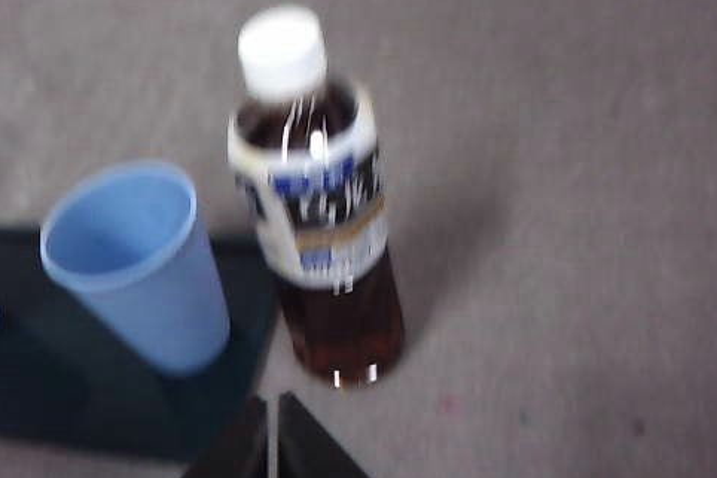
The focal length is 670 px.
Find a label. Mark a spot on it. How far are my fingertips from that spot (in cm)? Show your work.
Where the fingertips would meet: at (274, 416), depth ≈ 12.3 cm
Label: at (314, 201), depth ≈ 26.2 cm
Ahead = object depth - fingertip depth = 26.2 - 12.3 = 13.9 cm
Right of the fingertips ≈ 1.7 cm
Down from the fingertips ≈ -5.1 cm
Distance = √(ahead² + right² + down²) = √(13.9² + 1.7² + (-5.1)²) = 14.9 cm
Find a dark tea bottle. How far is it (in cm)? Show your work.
Pixel: (302, 134)
Opposite edges: (250, 207), (382, 185)
Size in the image = √((382 - 250)² + (207 - 185)²) = 134 px
True size ≈ 5.5 cm
Distance from the camera = focal length × true size / size in the image = 670 × 5.5 / 134 = 27.5 cm
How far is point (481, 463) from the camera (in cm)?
33.3
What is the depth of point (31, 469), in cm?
38.2
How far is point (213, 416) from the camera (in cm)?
37.5
